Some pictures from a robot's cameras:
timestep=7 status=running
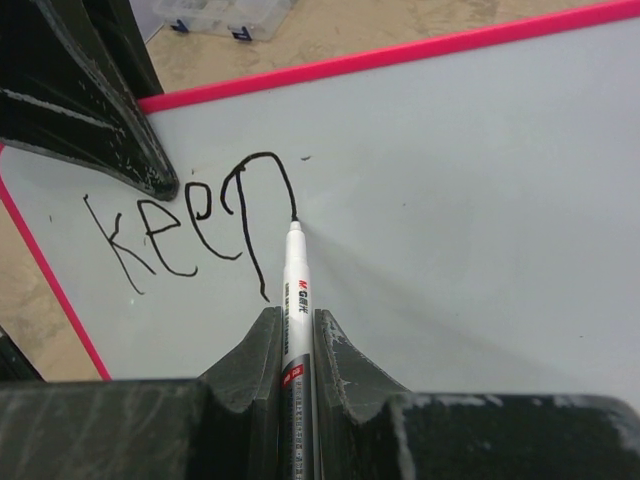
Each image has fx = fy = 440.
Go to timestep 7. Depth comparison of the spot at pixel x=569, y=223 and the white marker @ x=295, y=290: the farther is the spot at pixel x=569, y=223.
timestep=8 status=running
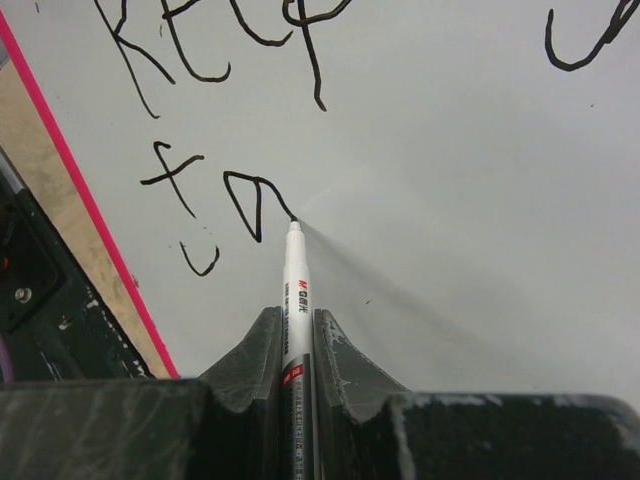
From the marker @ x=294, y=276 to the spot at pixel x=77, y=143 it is 0.115m.
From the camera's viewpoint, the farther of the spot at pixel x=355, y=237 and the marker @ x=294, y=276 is the spot at pixel x=355, y=237.
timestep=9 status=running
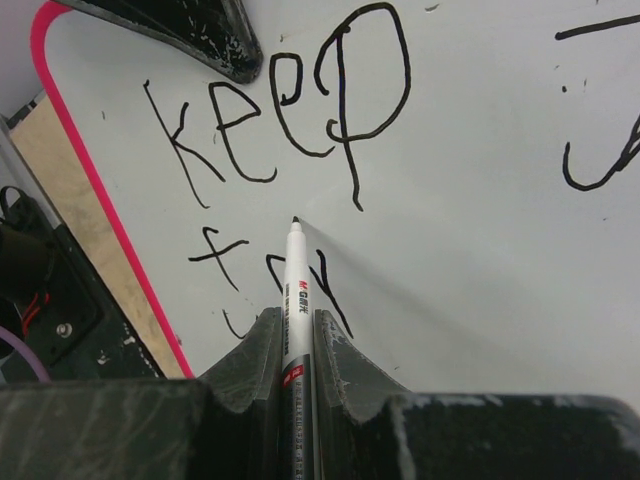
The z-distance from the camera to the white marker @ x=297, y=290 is 0.145m.
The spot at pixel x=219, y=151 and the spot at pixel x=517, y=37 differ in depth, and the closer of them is the spot at pixel x=517, y=37.
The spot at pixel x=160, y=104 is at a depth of 0.177m.
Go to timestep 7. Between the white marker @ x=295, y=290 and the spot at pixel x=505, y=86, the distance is 0.099m.
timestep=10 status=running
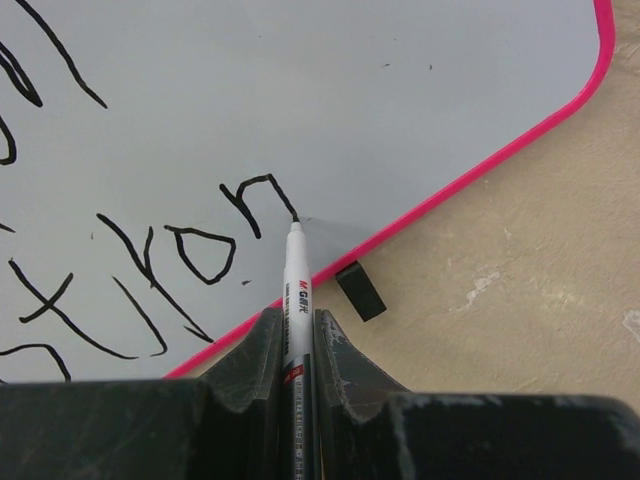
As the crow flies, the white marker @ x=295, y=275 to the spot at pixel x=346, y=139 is 0.059m.
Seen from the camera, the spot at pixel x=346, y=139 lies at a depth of 0.171m.
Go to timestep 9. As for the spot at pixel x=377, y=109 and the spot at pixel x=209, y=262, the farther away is the spot at pixel x=209, y=262.
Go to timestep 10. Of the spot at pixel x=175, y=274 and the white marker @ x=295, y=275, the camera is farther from the spot at pixel x=175, y=274.
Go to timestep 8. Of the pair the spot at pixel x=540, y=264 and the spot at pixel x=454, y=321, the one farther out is the spot at pixel x=454, y=321.
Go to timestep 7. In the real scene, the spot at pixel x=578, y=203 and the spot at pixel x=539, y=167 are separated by 0.020m, point to point.
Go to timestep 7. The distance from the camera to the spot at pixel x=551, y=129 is 0.153m.
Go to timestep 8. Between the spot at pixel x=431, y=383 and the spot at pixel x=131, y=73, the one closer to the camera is the spot at pixel x=131, y=73.
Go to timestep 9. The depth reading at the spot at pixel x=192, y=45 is 0.151m.
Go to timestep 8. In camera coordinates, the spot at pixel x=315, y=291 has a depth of 0.196m.
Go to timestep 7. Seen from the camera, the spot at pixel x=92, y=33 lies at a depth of 0.146m.
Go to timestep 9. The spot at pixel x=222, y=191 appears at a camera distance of 0.191m.
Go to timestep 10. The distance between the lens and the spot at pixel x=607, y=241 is 0.208m.
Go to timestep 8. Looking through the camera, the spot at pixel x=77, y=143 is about 0.183m away.
